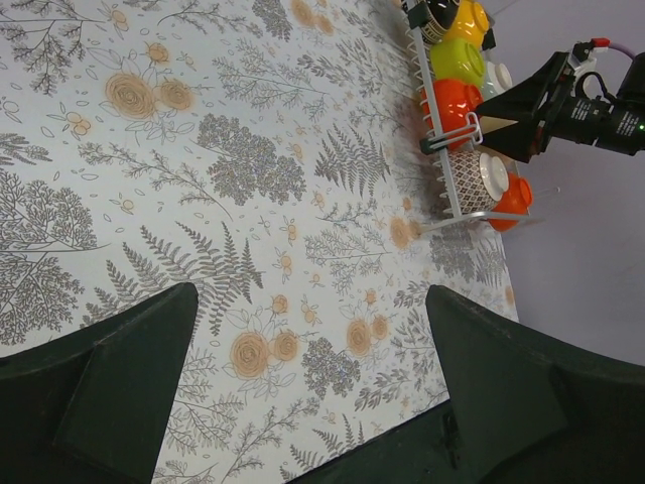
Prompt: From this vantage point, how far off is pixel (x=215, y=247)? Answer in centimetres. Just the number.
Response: 34.4

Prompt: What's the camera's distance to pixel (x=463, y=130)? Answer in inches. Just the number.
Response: 21.4

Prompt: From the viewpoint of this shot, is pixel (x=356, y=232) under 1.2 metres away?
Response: yes

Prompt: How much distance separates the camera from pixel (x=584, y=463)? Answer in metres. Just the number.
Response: 0.067

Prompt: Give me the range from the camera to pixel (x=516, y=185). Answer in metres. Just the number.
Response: 0.637

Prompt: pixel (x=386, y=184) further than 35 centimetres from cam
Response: yes

